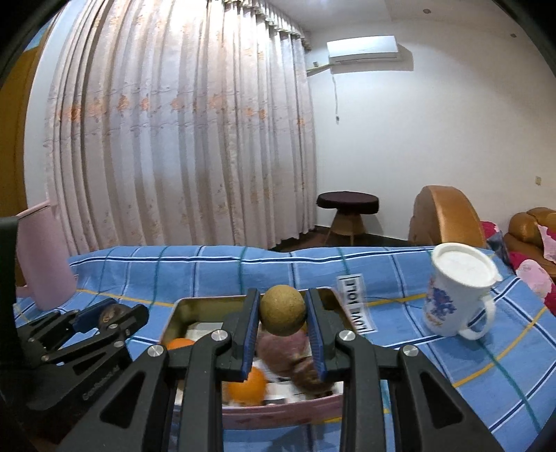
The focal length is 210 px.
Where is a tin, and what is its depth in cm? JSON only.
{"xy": [174, 318], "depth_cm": 21.9}
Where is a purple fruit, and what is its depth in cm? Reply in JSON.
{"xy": [281, 351], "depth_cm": 17.8}
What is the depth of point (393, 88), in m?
1.61
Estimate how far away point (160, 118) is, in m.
0.94
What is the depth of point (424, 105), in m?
1.51
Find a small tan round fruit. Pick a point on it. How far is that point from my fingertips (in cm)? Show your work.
Where the fingertips would meet: at (281, 298), depth ~ 12.9 cm
Small tan round fruit: at (283, 309), depth ~ 10.4 cm
Forward = object depth - fingertip depth = 10.4 - 12.9 = -2.5 cm
Right of the fingertips ~ 0.1 cm
Down from the fingertips ~ -0.1 cm
Distance = sqrt(forward**2 + right**2 + down**2) = sqrt((-2.5)**2 + 0.1**2 + (-0.1)**2) = 2.5 cm
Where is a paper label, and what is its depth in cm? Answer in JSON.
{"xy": [356, 299], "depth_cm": 27.6}
